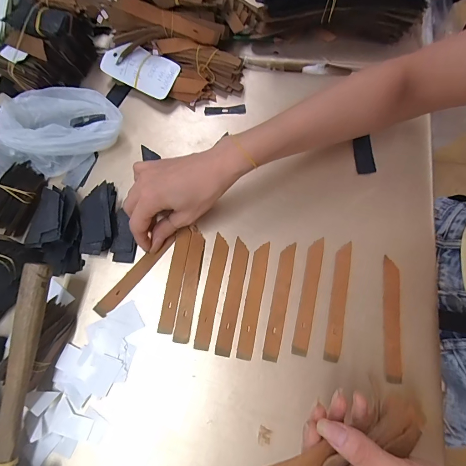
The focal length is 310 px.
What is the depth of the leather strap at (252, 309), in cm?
33.4
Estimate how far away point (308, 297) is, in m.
0.332
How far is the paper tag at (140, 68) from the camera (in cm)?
40.3
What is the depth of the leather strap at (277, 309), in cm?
33.3
